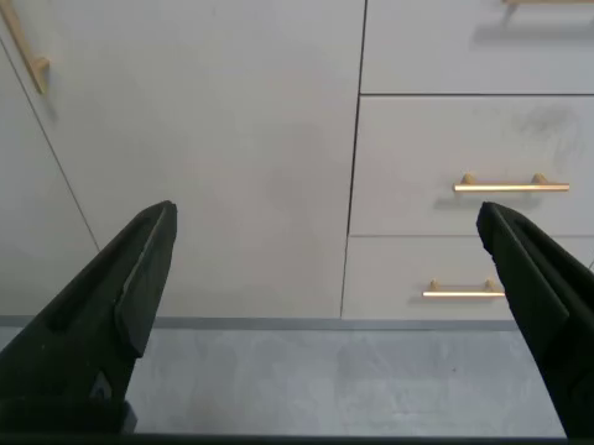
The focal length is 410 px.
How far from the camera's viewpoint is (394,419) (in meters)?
0.698

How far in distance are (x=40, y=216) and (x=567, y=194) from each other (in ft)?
2.663

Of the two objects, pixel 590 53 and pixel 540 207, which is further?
pixel 540 207

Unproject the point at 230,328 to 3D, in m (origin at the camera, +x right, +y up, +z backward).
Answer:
(-0.133, -0.215, -0.829)

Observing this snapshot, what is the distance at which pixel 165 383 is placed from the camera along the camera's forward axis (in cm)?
74.8

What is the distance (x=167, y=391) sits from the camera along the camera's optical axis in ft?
2.421

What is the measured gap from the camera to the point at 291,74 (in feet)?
1.584

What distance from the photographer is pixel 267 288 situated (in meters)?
0.793

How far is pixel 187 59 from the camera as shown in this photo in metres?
0.467

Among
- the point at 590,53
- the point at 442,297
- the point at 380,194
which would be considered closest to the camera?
the point at 590,53

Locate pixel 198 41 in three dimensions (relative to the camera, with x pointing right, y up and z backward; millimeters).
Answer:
(-109, 201, -452)

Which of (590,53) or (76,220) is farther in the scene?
(76,220)

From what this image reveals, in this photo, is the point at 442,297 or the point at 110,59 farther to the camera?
the point at 442,297

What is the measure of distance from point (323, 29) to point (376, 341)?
0.582 m

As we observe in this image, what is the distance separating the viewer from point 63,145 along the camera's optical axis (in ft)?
1.819

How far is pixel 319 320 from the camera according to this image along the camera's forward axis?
0.836 m

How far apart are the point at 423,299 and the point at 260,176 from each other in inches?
17.50

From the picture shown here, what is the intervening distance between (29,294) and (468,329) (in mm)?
862

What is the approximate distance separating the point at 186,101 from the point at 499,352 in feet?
2.357

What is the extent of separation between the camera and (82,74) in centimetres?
48.1

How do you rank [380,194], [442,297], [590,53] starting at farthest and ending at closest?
[442,297] > [380,194] > [590,53]

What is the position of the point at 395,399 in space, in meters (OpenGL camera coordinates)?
(0.175, -0.315, -0.719)

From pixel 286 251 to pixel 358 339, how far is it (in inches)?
9.48
